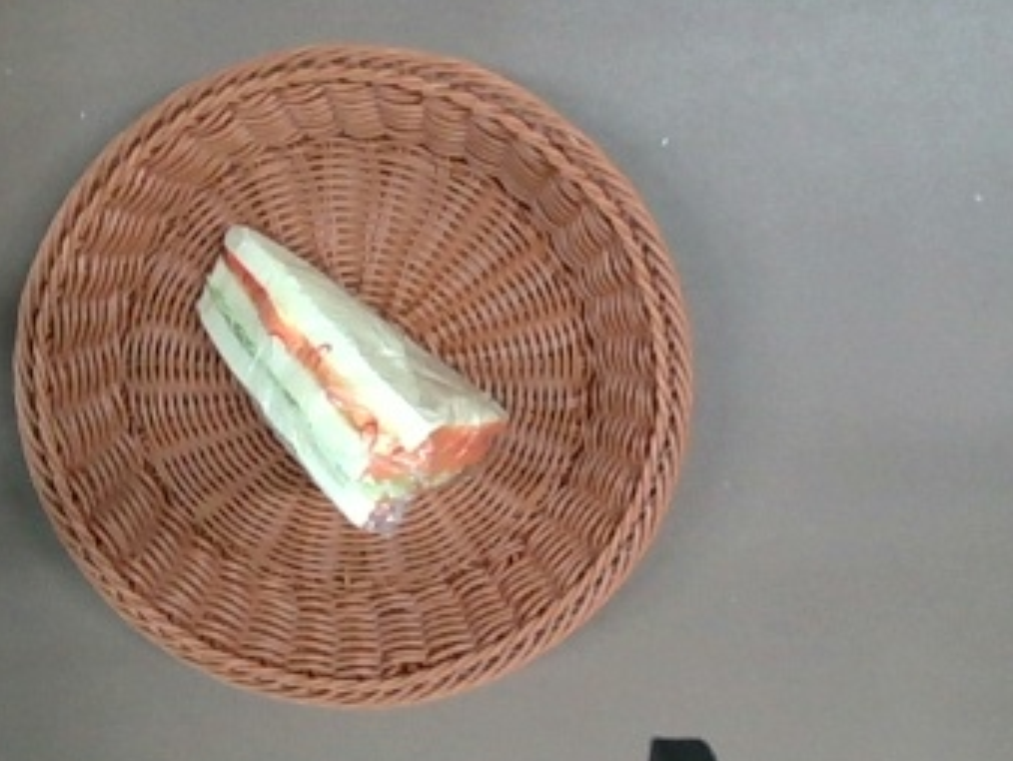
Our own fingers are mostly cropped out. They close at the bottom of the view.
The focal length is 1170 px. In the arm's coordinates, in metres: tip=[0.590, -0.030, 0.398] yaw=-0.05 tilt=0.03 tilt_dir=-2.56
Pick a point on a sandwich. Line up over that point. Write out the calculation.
Sandwich: at (343, 381)
Going straight down, the gripper lands at: (384, 382)
Gap right in the picture: about -0.016 m
Gap up in the picture: about -0.001 m
Picture right, in the arm's axes = (cos(yaw), sin(yaw)) = (cos(-0.05), sin(-0.05)) = (0.999, -0.050)
Picture up, in the arm's axes = (-sin(yaw), cos(yaw)) = (0.050, 0.999)
Move = gap right * picture right + gap up * picture up = -0.016 * (0.999, -0.050) + (-0.001) * (0.050, 0.999) = (-0.016, 0.000) m
Goal = tip + move = (0.590, -0.030) + (-0.016, 0.000) = (0.574, -0.030) m
Distance to move = sqrt((-0.016)^2 + 0.000^2) = 0.016 m
Lined up before moving (within 0.02 m)? 0.016 < 0.02, so yes
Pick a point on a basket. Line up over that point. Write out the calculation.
Basket: at (124, 522)
Going straight down, the gripper lands at: (384, 382)
Gap right in the picture: about -0.125 m
Gap up in the picture: about -0.081 m
Picture right, in the arm's axes = (cos(yaw), sin(yaw)) = (cos(-0.05), sin(-0.05)) = (0.999, -0.050)
Picture up, in the arm's axes = (-sin(yaw), cos(yaw)) = (0.050, 0.999)
Move = gap right * picture right + gap up * picture up = -0.125 * (0.999, -0.050) + (-0.081) * (0.050, 0.999) = (-0.129, -0.075) m
Goal = tip + move = (0.590, -0.030) + (-0.129, -0.075) = (0.461, -0.105) m
Distance to move = sqrt((-0.129)^2 + (-0.075)^2) = 0.149 m
Lined up before moving (within 0.02 m)? 0.149 >= 0.02, so no
